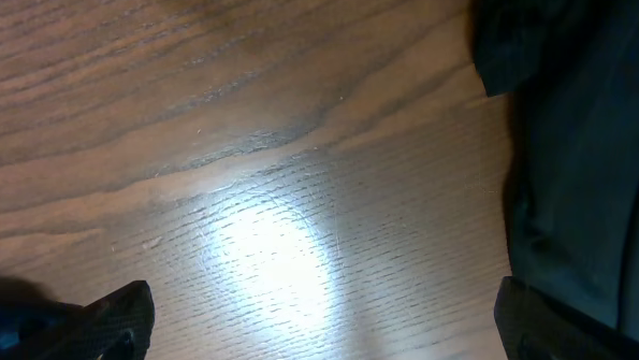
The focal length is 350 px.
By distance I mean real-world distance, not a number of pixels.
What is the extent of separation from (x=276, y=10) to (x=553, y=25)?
0.418 ft

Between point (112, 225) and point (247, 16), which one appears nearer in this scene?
point (247, 16)

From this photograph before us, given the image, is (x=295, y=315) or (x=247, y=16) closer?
(x=247, y=16)

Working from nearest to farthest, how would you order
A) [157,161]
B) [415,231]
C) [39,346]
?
1. [39,346]
2. [157,161]
3. [415,231]

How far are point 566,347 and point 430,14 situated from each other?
0.155 m

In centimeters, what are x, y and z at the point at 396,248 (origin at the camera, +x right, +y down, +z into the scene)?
(4.9, 4.3, 21.9)

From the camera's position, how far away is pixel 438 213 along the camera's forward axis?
21.2 centimetres

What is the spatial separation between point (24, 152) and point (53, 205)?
0.032 m

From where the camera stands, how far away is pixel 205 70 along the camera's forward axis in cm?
17.3

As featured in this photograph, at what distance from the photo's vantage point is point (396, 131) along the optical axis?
0.628 feet

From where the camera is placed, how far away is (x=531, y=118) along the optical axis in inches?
6.79

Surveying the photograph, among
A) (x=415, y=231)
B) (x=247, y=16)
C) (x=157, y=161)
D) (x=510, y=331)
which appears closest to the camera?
(x=510, y=331)

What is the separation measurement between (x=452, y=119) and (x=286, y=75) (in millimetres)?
93

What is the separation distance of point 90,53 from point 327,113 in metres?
0.118

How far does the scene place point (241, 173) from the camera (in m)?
0.194

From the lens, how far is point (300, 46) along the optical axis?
17.2 cm

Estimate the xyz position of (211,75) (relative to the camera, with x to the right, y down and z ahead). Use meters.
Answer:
(-0.054, -0.052, 0.174)

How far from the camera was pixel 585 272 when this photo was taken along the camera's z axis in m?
0.222

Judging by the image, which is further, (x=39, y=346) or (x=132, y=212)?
(x=132, y=212)

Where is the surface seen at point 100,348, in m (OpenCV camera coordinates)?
(-0.048, 0.037, 0.076)

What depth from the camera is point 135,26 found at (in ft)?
0.537

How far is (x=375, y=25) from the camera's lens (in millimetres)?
171

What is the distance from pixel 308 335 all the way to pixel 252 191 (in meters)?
0.112
